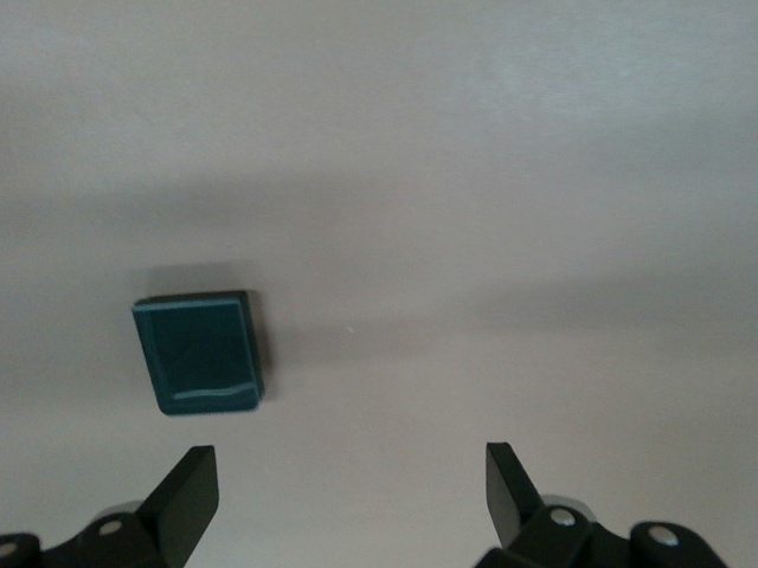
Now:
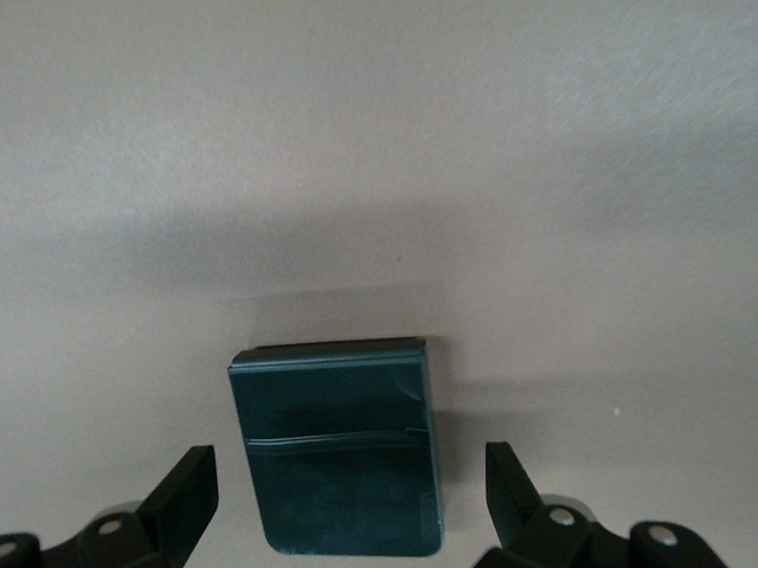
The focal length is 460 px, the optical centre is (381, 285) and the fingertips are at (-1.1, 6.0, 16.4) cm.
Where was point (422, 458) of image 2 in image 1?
[243, 356]
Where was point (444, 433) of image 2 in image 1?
[262, 343]
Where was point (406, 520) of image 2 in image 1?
[237, 391]
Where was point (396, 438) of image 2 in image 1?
[228, 345]
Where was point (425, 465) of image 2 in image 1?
[245, 361]
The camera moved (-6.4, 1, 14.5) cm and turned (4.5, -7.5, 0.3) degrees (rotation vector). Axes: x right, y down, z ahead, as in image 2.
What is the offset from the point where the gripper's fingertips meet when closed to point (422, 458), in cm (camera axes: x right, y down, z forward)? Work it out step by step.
In image 1: (243, 356)
Lens distortion: small
With the camera's turn undone = (243, 356) rotated by (-4.5, 7.5, -0.3) degrees = (305, 391)
Shift in x = 305 − 422 = -117 px
Pixels from centre = 305 − 381 = -76 px
Depth = (focal length × move right − pixels from centre × move ahead) ÷ shift = (460 × (-6.4) − (-76) × 14.5) ÷ (-117) = (-2944 − (-1102)) ÷ (-117) = -1842 ÷ (-117) = 15.7 cm
Right of the camera = (x − centre x) × depth ÷ focal length = (422 − 381) × 15.7 ÷ 460 = 1.4 cm
Down from the camera = (y − centre y) × depth ÷ focal length = (458 − 285) × 15.7 ÷ 460 = 5.9 cm
Offset = (right, down, depth) − fingertips = (1.4, 5.9, 15.7) − (-1.1, 6.0, 16.4) = (2.5, -0.1, -0.7) cm
If I closed now, would that point be between the fingertips? maybe
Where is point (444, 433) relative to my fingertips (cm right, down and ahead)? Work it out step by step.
In image 1: (262, 343)
Lens distortion: small
With the camera's turn undone = (262, 343) rotated by (-4.5, 7.5, -0.3) degrees = (324, 379)
Shift in x = 324 − 444 = -120 px
Pixels from centre = 324 − 381 = -57 px
Depth = (focal length × move right − pixels from centre × move ahead) ÷ shift = (460 × (-6.4) − (-57) × 14.5) ÷ (-120) = (-2944 − (-826.5)) ÷ (-120) = -2117.5 ÷ (-120) = 17.6 cm
Right of the camera = (x − centre x) × depth ÷ focal length = (444 − 381) × 17.6 ÷ 460 = 2.4 cm
Down from the camera = (y − centre y) × depth ÷ focal length = (433 − 285) × 17.6 ÷ 460 = 5.7 cm
Offset = (right, down, depth) − fingertips = (2.4, 5.7, 17.6) − (-1.1, 6.0, 16.4) = (3.5, -0.3, 1.2) cm
If I closed now, would that point be between the fingertips? maybe
